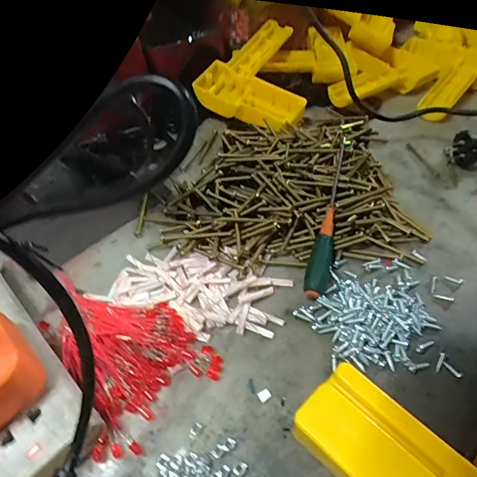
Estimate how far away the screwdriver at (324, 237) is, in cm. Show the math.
Opposite edges: (343, 138), (312, 300)
True size across the view ≈ 13.2 cm
Size in the image = √((343 - 312)² + (300 - 138)²) = 165 px
Focal length ≈ 420 px
Depth = focal length × true size / size in the image = 420 × 13.2 / 165 = 33.6 cm
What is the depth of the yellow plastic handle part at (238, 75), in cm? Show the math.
Opposite edges: (197, 99), (306, 99)
True size across the view ≈ 12.1 cm
Size in the image = 306 - 197 = 109 px
Depth = focal length × true size / size in the image = 420 × 12.1 / 109 = 46.6 cm
